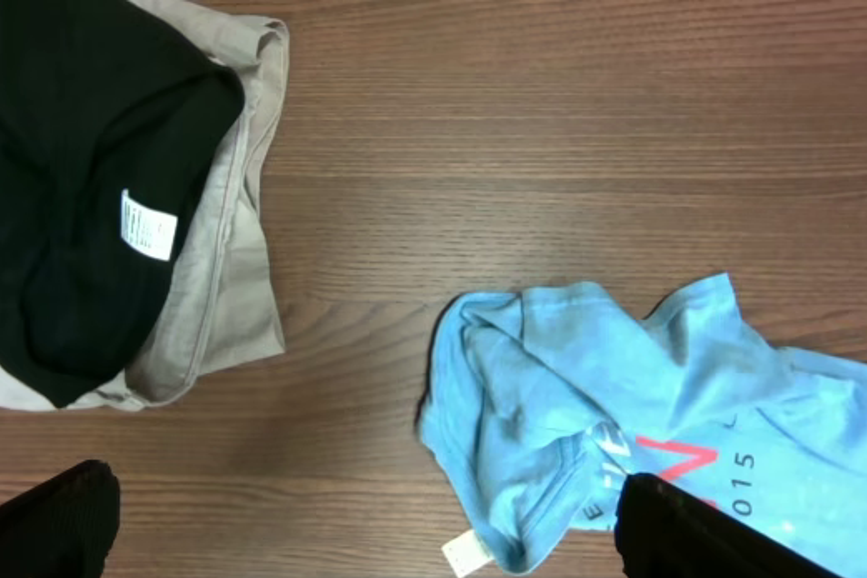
<question>Range to the blue T-shirt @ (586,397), in millimetres? Spell it out.</question>
<answer>Three hundred forty-seven millimetres</answer>
<question>Which way must you shift to be aligned with the blue T-shirt: left or right?</question>
<answer>Right</answer>
